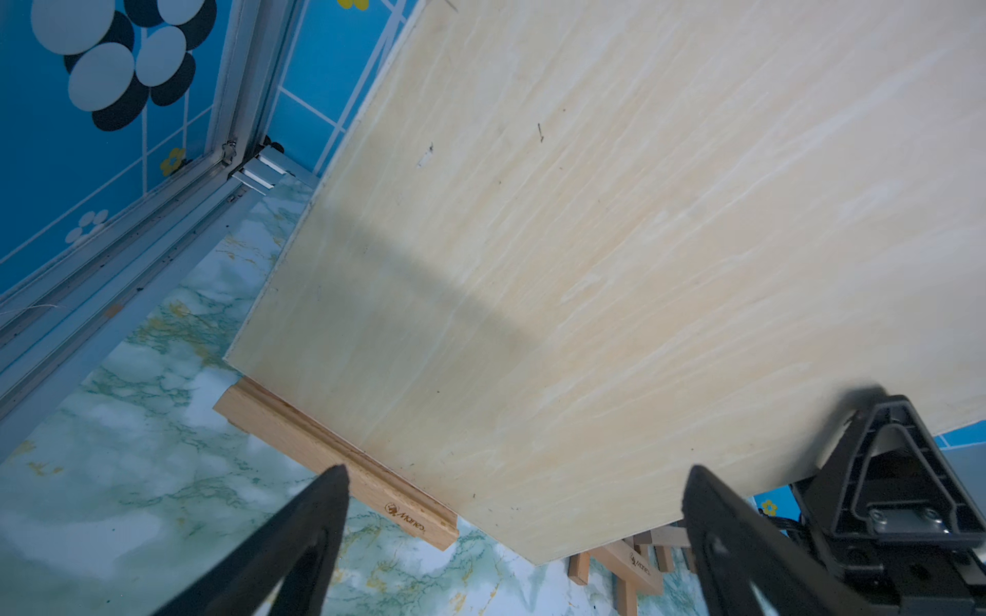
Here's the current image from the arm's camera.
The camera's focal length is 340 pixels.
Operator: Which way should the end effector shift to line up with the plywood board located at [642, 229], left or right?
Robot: right
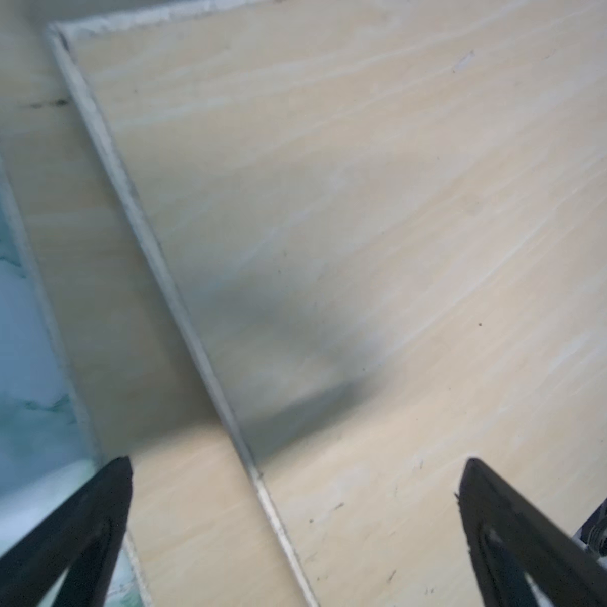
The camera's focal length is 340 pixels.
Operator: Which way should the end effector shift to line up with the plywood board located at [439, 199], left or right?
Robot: right
